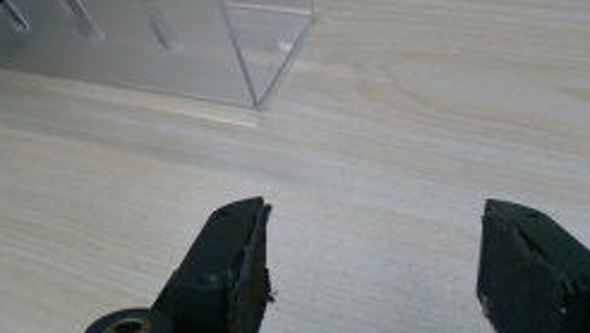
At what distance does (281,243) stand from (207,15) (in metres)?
0.081

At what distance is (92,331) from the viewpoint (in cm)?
6.8

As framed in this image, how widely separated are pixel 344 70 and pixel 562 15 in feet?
0.317

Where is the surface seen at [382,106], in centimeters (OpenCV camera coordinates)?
(3.5, -2.3, 20.7)

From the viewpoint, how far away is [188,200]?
195 millimetres

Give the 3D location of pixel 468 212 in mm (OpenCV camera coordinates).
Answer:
(58, 15, 169)

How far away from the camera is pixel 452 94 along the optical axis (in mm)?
203

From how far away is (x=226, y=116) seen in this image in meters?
0.218

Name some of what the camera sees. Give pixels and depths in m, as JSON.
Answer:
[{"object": "stand", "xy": [169, 15], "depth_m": 0.190}]

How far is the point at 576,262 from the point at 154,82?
193mm

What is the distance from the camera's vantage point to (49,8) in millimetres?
214

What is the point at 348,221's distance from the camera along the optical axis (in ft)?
0.577

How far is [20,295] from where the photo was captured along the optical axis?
18.3cm

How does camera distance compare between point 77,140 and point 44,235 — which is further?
point 77,140

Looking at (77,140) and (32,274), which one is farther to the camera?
(77,140)

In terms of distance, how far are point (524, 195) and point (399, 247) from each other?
0.046m

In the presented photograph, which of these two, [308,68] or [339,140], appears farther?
[308,68]

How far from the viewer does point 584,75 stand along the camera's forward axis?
0.197m
